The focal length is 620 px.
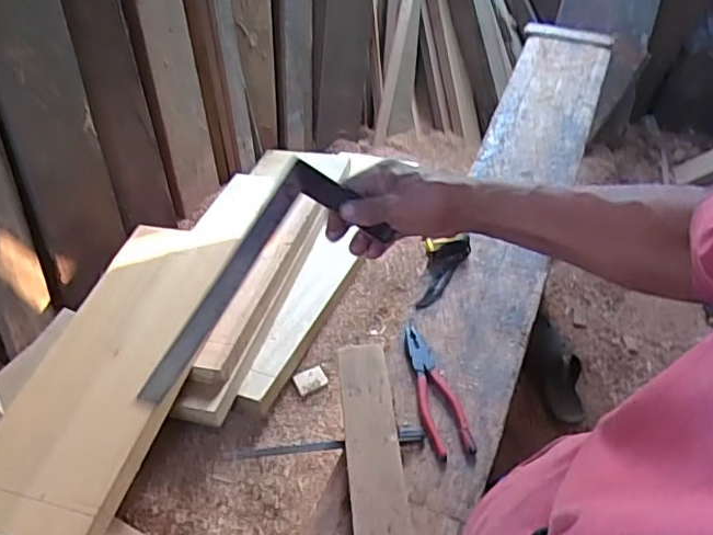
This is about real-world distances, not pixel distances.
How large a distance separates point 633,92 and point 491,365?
1.216m

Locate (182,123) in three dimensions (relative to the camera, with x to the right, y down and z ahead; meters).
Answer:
(-0.337, -0.279, 1.180)

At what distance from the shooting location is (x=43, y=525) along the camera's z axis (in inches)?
26.80

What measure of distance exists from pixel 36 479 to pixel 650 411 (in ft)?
2.236

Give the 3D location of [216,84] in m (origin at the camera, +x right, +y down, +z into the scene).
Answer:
(-0.270, -0.350, 1.174)

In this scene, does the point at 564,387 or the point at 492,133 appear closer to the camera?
the point at 492,133

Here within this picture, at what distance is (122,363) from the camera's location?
83.8 cm

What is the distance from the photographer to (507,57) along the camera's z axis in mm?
1878

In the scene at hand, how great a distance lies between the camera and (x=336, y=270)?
1.129m

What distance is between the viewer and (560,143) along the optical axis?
1.122m

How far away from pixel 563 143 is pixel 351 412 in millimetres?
663

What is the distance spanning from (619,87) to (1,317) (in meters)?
1.562

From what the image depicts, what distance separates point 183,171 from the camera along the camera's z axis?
49.17 inches

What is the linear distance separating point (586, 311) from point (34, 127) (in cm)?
129.6

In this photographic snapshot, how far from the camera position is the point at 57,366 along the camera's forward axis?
0.835 meters

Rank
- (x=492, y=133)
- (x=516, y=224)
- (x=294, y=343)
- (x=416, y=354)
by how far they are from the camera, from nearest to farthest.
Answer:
(x=516, y=224), (x=416, y=354), (x=294, y=343), (x=492, y=133)

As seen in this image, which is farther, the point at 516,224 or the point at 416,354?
the point at 416,354

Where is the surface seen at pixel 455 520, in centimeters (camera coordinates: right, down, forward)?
(11.3, 28.9, 71.2)

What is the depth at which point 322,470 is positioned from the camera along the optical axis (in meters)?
0.885

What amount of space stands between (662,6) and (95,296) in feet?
4.935

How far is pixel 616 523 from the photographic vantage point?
0.310 meters

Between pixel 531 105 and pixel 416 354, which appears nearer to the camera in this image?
pixel 416 354

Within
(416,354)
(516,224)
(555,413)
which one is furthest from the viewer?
(555,413)
